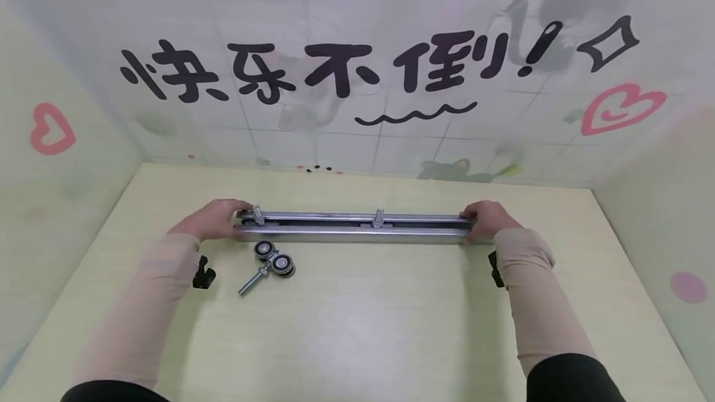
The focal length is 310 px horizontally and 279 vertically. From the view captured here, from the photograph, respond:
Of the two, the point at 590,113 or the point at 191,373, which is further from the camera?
the point at 590,113

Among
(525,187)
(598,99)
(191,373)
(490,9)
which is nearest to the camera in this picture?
(490,9)

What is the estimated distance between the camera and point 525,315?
0.34m

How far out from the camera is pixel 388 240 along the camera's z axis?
589 millimetres

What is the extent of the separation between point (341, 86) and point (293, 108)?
0.324 ft

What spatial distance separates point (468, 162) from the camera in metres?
0.65

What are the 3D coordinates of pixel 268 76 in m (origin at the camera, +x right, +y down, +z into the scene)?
(-0.136, -0.209, 0.463)

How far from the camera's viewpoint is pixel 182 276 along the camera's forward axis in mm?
390

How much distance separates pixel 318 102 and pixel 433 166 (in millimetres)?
286

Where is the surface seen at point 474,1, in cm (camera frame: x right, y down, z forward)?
(14.0, -26.6, 36.9)

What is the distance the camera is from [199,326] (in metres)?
0.49

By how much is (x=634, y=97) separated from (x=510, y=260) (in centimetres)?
37.3

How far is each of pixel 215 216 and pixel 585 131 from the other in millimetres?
648

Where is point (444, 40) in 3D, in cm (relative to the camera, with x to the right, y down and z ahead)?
(11.6, -23.6, 40.8)

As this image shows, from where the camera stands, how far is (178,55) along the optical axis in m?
0.43

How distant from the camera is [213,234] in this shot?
18.02 inches

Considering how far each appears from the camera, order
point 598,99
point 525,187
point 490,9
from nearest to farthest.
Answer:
point 490,9 → point 598,99 → point 525,187

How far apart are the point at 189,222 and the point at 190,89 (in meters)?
0.23

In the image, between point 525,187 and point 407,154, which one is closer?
point 407,154

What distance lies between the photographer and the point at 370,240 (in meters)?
0.58

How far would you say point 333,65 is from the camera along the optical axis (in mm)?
443

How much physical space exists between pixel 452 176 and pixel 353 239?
0.28 metres
